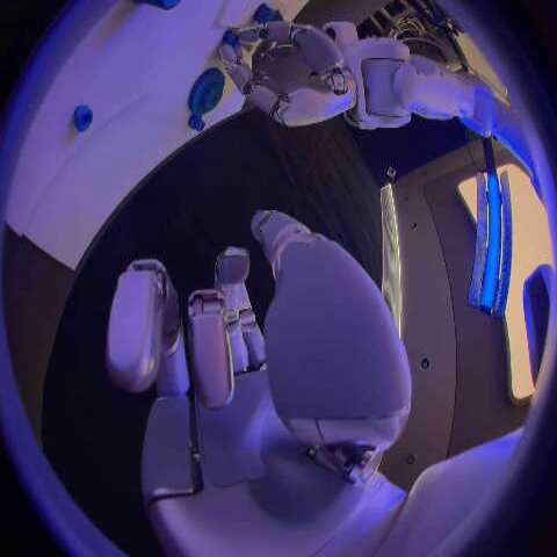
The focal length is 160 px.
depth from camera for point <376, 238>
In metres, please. approximately 1.900 m
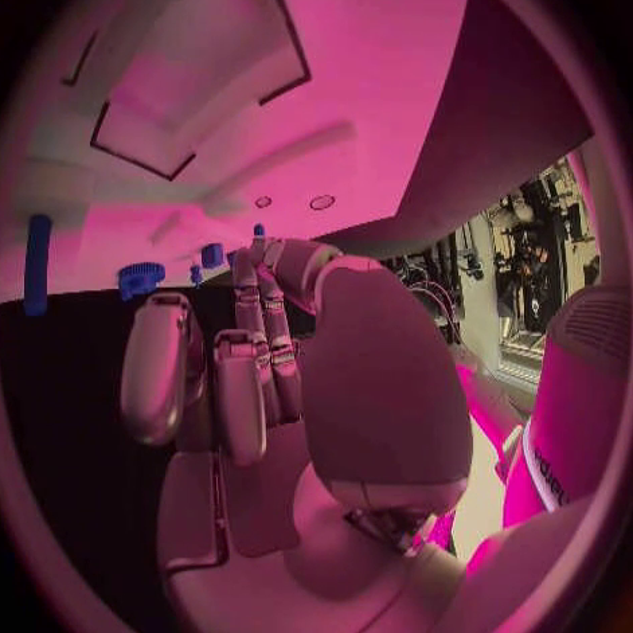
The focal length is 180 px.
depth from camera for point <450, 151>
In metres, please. approximately 0.103 m
